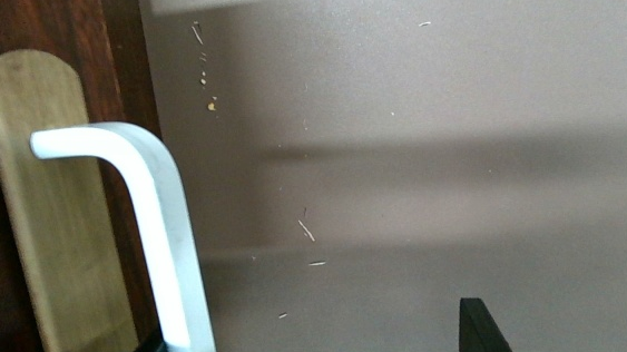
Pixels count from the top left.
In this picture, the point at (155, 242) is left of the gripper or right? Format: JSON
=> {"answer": "left"}
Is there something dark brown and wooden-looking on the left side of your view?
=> Yes, there is a dark brown wooden-looking surface on the left.
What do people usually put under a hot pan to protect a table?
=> A trivet or heatproof mat
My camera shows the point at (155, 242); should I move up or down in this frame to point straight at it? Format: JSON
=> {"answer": "up"}
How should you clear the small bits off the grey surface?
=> Sweep or wipe them up gently
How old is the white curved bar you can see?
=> I can't tell from a photo
